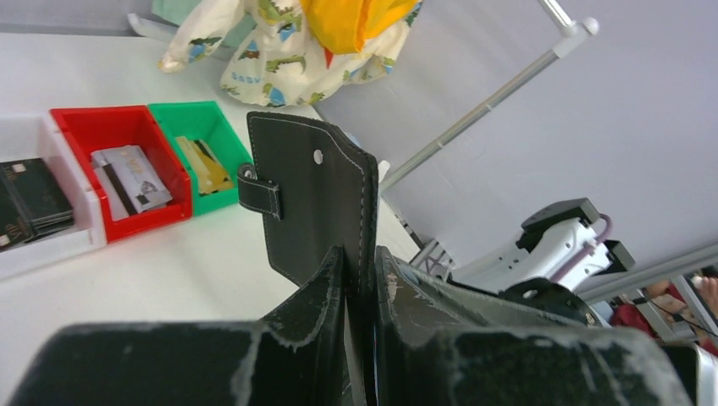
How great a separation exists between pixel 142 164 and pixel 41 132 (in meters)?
0.123

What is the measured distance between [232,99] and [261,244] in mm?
348

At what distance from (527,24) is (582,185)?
13.69 inches

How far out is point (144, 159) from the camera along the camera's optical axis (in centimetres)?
56.0

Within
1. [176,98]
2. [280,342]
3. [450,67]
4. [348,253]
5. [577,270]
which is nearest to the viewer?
[280,342]

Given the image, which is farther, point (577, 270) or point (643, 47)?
point (643, 47)

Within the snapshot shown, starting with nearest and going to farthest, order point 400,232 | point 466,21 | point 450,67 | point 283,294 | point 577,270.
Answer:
1. point 577,270
2. point 283,294
3. point 466,21
4. point 450,67
5. point 400,232

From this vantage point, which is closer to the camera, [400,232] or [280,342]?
[280,342]

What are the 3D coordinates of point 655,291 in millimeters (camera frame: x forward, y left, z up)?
(891, -715, -215)

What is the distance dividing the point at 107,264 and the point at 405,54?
72.6 centimetres

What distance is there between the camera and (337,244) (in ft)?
0.469

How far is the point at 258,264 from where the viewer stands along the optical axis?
0.619 metres

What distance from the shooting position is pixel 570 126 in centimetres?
74.0

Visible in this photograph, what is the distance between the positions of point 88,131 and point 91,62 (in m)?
0.200

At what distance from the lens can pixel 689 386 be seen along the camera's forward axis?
6.57 inches

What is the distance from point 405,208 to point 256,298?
1.758 ft

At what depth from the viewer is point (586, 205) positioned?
0.427m

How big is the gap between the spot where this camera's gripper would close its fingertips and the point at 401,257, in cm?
73.9

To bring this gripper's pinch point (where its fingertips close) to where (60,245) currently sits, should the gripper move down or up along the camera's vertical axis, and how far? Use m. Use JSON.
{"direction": "down", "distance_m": 0.030}

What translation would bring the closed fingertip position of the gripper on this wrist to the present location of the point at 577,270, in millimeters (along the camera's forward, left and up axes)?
(249, -235, -54)

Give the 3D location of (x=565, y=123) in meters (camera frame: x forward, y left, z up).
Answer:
(0.743, -0.409, 0.164)

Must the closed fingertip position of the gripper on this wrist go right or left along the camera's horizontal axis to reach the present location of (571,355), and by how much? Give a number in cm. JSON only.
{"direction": "right", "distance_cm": 2.0}

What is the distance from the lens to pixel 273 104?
2.600ft

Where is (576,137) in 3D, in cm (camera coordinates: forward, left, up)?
(74.2, -43.1, 13.6)

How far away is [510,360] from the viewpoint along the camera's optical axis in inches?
1.24

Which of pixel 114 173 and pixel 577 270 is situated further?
pixel 114 173

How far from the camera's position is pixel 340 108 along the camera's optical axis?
39.91 inches
